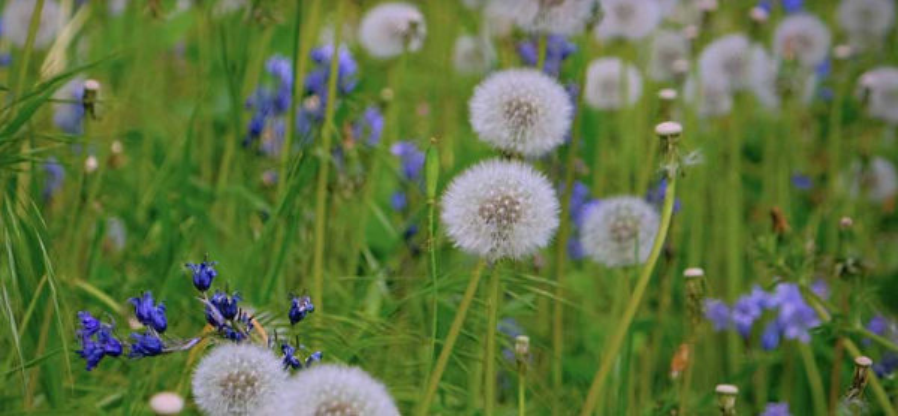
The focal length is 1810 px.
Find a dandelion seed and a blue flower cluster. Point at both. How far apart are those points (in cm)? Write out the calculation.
Dandelion seed: pixel (500, 210), depth ≈ 72.5 cm
Blue flower cluster: pixel (157, 325), depth ≈ 69.2 cm
Gap in the image plane ≈ 13.9 cm
Depth gap = 72.5 - 69.2 = 3.3 cm
Straight-line distance = sqrt(gap in the image plane^2 + depth gap^2) = sqrt(13.9^2 + 3.3^2) = 14.3 cm
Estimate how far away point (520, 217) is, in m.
0.728
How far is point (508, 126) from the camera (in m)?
0.790
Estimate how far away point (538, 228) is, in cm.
72.9
